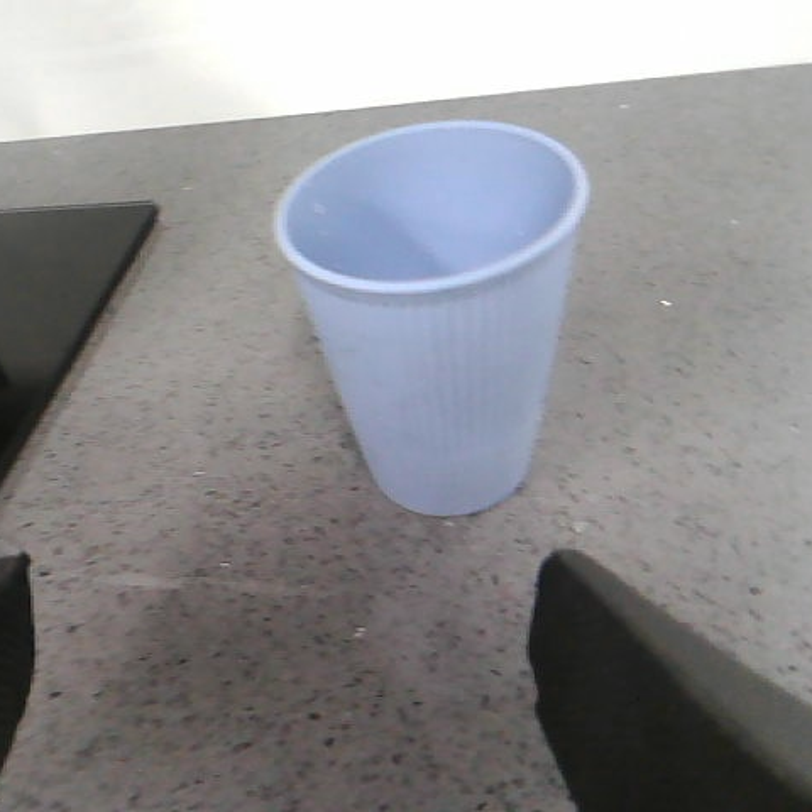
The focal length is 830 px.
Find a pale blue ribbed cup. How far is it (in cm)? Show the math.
Pixel: (428, 235)
Edge pixels: (374, 478), (449, 122)
Size in pixels = sqrt((449 - 374)^2 + (478 - 122)^2) = 364 px
Actual size: about 11.5 cm
Distance = focal length * actual size / size in pixels = 830 * 11.5 / 364 = 26.2 cm
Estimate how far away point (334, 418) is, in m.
0.319
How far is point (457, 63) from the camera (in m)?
0.480
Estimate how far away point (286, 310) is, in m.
0.376
